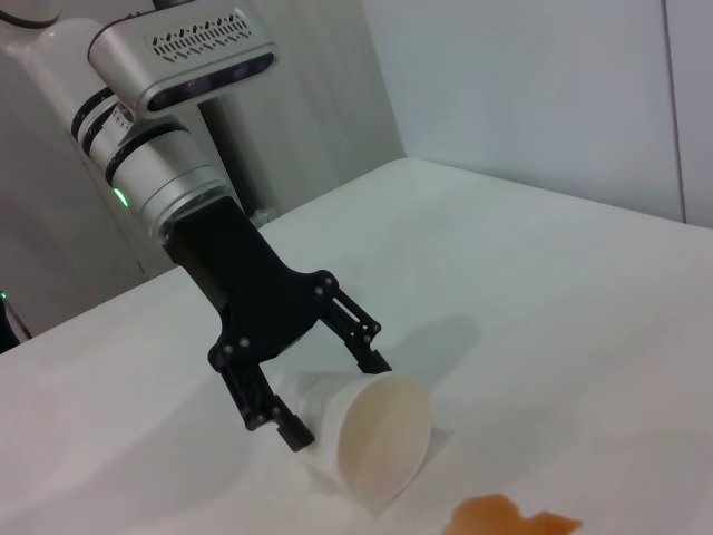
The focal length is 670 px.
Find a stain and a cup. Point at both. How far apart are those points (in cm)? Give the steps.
Stain: at (511, 516), depth ≈ 36.3 cm
Cup: at (373, 440), depth ≈ 38.4 cm
Gap in the image plane ≈ 8.1 cm
Depth gap = 38.4 − 36.3 = 2.1 cm
Total distance = √(gap in the image plane² + depth gap²) = √(8.1² + 2.1²) = 8.4 cm
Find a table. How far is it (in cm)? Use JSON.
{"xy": [536, 291], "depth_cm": 54.2}
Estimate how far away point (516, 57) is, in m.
0.647
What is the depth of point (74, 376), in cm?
64.0
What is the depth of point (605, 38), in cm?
55.1
